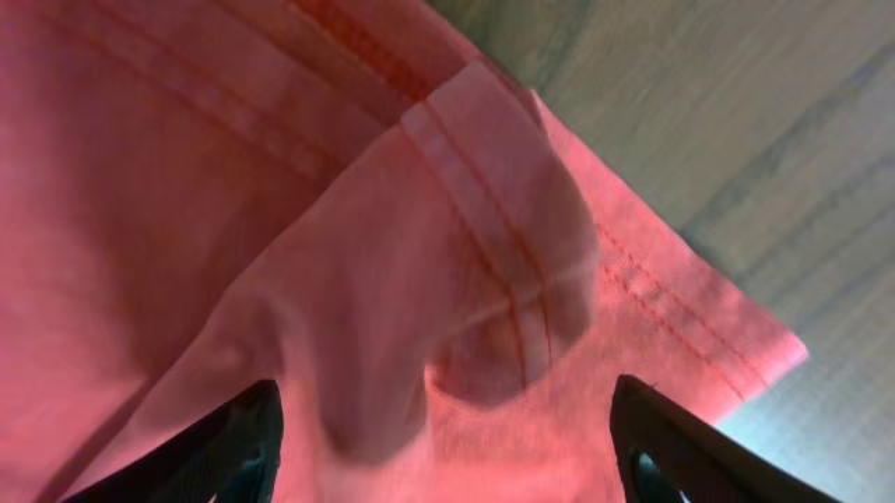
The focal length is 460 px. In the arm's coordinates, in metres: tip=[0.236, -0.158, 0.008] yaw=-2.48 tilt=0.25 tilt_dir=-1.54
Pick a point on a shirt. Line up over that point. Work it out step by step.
Shirt: at (488, 239)
Where the gripper would land: (436, 391)
Gap right in the picture ≈ 0.010 m
Gap up in the picture ≈ 0.036 m
Picture right, in the arm's axes = (cos(yaw), sin(yaw)) = (cos(-2.48), sin(-2.48)) = (-0.789, -0.614)
Picture up, in the arm's axes = (-sin(yaw), cos(yaw)) = (0.614, -0.789)
Move = gap right * picture right + gap up * picture up = 0.010 * (-0.789, -0.614) + 0.036 * (0.614, -0.789) = (0.014, -0.035) m
Target = tip + move = (0.236, -0.158) + (0.014, -0.035) = (0.250, -0.193) m
Length of the move = sqrt(0.014^2 + (-0.035)^2) = 0.038 m
Lined up before the move (within 0.02 m)? 0.038 >= 0.02, so no
